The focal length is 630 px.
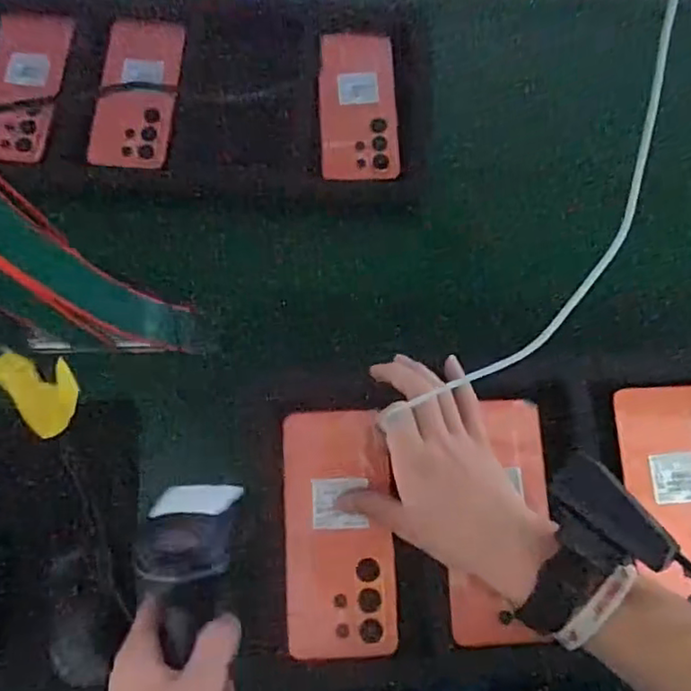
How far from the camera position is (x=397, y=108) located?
64.3 cm

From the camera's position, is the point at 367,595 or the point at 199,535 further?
the point at 367,595

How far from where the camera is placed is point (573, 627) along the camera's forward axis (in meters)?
0.354

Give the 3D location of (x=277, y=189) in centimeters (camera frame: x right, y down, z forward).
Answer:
(-6.7, -15.4, 62.7)

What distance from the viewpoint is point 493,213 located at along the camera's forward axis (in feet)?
1.901

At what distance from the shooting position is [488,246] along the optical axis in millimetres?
583

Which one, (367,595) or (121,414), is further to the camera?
(121,414)

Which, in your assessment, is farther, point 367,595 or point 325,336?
point 325,336

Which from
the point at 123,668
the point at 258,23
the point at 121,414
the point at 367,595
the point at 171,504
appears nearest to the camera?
the point at 123,668

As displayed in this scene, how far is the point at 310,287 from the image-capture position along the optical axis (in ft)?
1.999

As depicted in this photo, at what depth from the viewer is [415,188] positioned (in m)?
0.615

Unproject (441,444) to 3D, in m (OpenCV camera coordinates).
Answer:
(0.062, 0.064, 0.411)

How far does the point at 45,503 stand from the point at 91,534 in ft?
0.157

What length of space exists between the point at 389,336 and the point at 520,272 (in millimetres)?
132

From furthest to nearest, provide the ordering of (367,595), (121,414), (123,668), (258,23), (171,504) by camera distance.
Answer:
(258,23) > (121,414) > (367,595) > (171,504) > (123,668)

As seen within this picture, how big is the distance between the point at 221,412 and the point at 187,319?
92 mm

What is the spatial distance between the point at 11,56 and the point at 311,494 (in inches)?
21.46

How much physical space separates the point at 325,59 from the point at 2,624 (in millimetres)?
595

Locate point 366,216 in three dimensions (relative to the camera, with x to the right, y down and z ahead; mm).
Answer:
(21, -126, 619)

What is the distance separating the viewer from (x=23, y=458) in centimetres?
55.7

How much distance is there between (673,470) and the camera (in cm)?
46.6

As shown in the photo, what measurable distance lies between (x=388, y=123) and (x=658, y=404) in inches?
14.50

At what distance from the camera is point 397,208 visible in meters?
0.616
